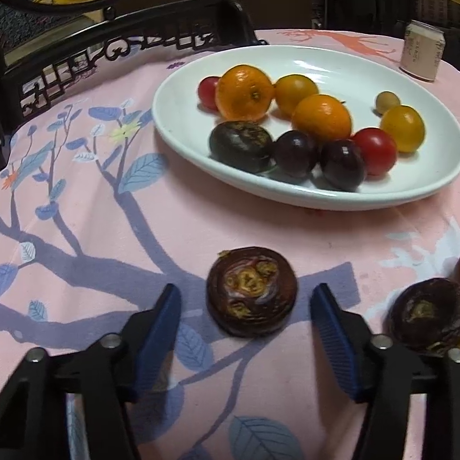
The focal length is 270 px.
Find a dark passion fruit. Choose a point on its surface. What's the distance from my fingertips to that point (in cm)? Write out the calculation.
Where the fingertips would meet: at (244, 289), depth ≈ 13.1 cm
Dark passion fruit: at (251, 284), depth ≈ 10.9 cm
Ahead = object depth - fingertip depth = 10.9 - 13.1 = -2.2 cm
Right of the fingertips ≈ 0.3 cm
Down from the fingertips ≈ -0.8 cm
Straight-line distance = sqrt(ahead^2 + right^2 + down^2) = sqrt((-2.2)^2 + 0.3^2 + (-0.8)^2) = 2.4 cm
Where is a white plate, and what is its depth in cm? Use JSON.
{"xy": [355, 81], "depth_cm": 26.0}
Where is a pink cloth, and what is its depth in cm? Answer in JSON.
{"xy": [46, 251], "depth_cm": 14.4}
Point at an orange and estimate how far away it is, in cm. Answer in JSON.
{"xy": [244, 91], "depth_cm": 17.8}
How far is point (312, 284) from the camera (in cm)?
12.8
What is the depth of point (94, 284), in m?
0.129
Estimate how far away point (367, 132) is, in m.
0.151
